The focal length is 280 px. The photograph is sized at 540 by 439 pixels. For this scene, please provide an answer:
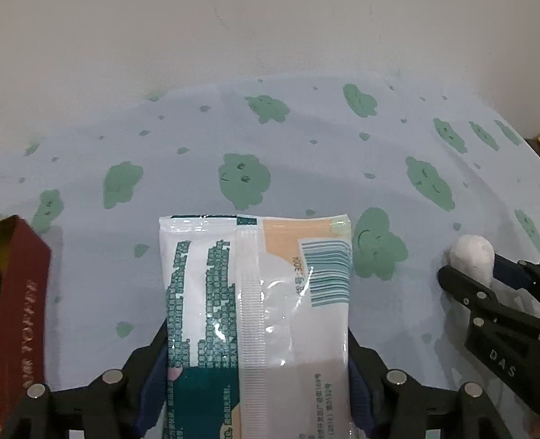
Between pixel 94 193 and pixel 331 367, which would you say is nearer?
pixel 331 367

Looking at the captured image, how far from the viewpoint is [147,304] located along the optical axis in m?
0.169

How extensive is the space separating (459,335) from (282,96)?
12.14 inches

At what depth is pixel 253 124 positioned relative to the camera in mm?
286

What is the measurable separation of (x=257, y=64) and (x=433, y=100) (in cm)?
27.0

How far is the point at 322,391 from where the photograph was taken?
0.084 metres

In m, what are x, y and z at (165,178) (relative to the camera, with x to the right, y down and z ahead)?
(-0.095, -0.039, 0.241)

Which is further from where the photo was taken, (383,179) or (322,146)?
(322,146)

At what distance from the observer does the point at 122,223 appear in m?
0.211

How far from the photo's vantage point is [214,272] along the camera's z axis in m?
0.110

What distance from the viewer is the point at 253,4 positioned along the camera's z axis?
0.887ft

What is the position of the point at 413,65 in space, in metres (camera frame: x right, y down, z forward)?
(0.239, -0.259, 0.368)

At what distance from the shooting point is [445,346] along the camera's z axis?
5.89 inches

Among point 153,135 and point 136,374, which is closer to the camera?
point 136,374

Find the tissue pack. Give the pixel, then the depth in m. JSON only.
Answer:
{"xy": [254, 341], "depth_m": 0.094}

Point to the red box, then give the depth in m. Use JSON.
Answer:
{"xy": [22, 309], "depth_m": 0.137}

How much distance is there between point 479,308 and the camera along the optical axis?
13.2cm

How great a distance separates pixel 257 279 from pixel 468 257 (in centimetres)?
15.6

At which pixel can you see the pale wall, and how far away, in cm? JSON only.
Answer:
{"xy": [259, 13], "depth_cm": 28.2}

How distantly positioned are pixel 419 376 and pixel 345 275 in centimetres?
10.2
